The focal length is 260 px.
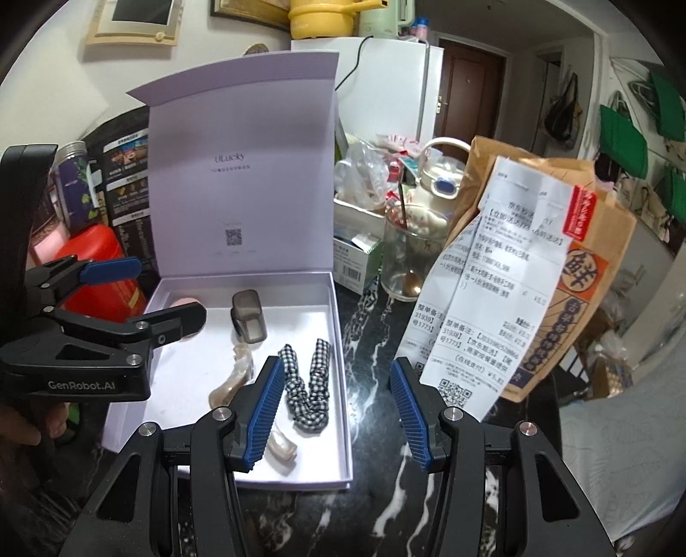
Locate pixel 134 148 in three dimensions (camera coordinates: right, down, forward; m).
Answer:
(-0.249, -0.177, 0.214)

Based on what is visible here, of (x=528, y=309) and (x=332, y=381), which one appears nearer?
(x=528, y=309)

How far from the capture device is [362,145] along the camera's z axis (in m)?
0.354

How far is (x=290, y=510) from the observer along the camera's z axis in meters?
0.167

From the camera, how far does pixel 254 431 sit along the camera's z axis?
0.075m

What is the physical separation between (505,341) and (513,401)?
0.128 metres

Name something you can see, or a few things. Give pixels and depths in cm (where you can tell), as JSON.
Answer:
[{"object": "spoon", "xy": [411, 280], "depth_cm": 34.9}, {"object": "brown paper bag", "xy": [592, 300]}, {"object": "dark marbled counter", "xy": [377, 343], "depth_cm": 30.1}]

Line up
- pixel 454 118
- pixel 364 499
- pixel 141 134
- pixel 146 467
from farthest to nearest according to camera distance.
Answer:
pixel 454 118 > pixel 141 134 > pixel 364 499 > pixel 146 467

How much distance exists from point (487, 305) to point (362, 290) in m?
0.187

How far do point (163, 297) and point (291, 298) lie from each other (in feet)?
0.549

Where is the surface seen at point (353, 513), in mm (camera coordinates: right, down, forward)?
(14, 189, 168)

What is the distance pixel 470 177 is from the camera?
0.185 metres

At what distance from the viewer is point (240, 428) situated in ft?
0.240

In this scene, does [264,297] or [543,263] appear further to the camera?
[264,297]

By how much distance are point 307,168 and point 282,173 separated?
2.6cm

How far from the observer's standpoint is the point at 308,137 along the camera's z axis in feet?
0.781

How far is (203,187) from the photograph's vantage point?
246mm

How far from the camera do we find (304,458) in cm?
20.2
